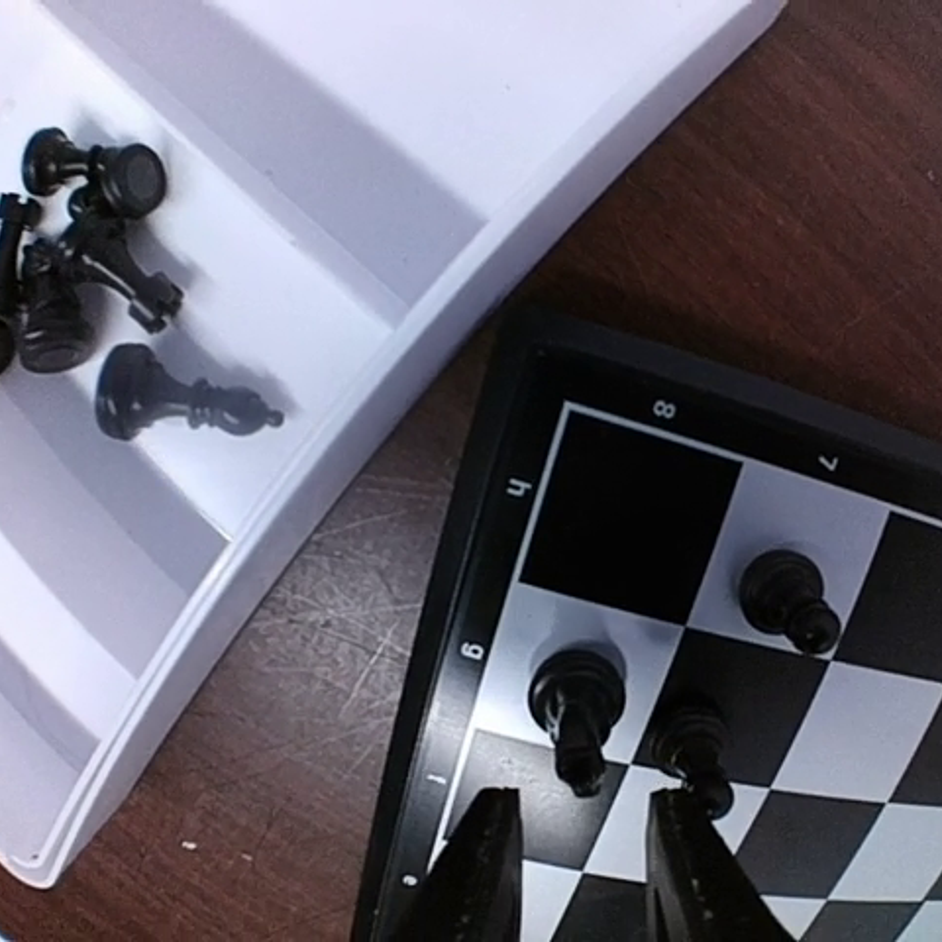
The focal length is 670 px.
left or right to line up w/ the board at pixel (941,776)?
right

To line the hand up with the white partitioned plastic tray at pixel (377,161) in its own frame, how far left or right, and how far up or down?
left: 3.9 cm / up: 9.4 cm

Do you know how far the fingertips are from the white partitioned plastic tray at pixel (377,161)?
around 12.1 cm

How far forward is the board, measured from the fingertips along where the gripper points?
around 2.5 cm

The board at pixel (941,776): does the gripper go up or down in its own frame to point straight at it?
down

